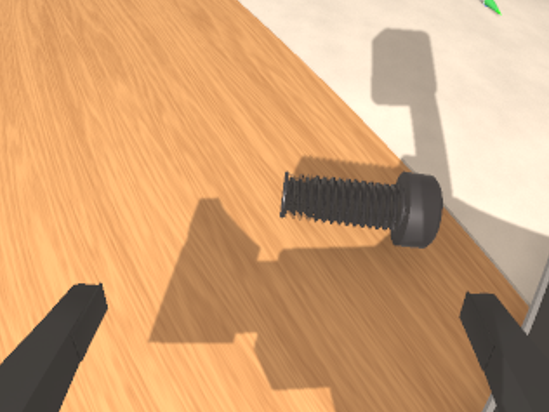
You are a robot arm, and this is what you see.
Between the spot at (25,308) and the spot at (490,77), the lens is nearest to the spot at (25,308).
The bolt at (370,204) is at a depth of 17.6 centimeters.
Measured point to point, the spot at (257,197) and the bolt at (370,204) are 5.2 centimeters apart.
The depth of the spot at (348,115) is 23.9 centimeters.
In the real scene, the spot at (348,282) and the spot at (496,169) are separated by 11.0 centimeters, point to point.
